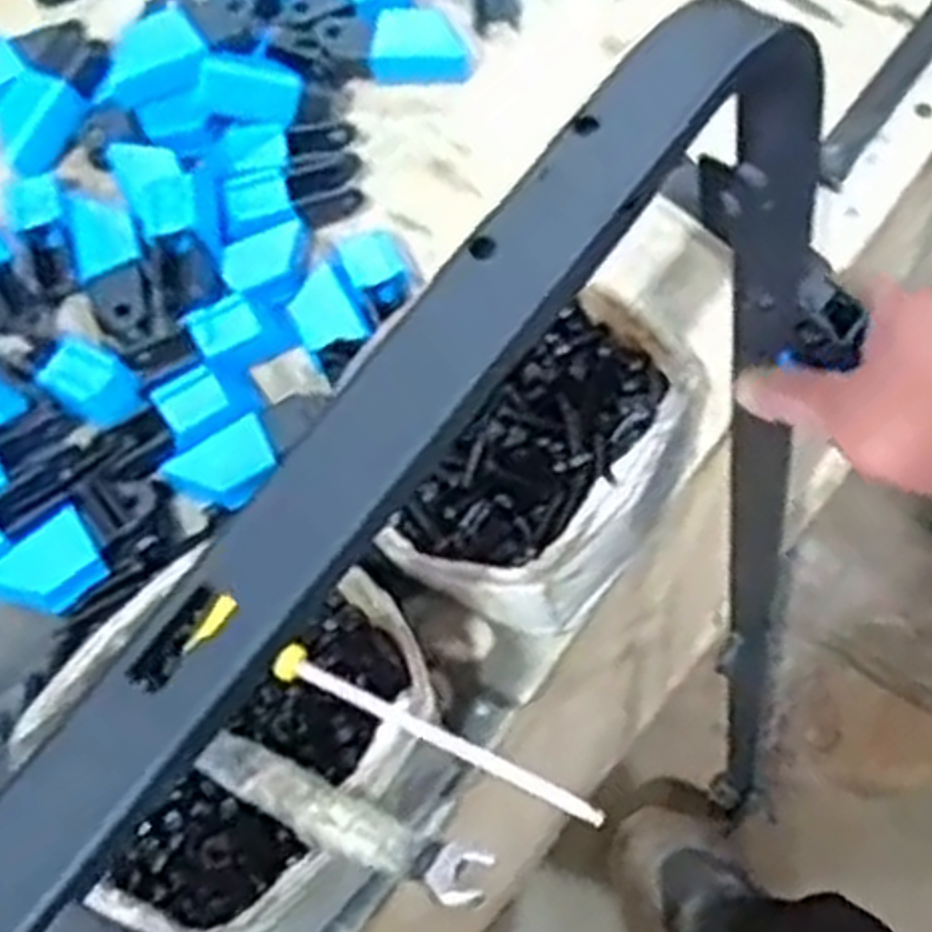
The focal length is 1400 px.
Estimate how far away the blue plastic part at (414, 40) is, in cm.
79.0
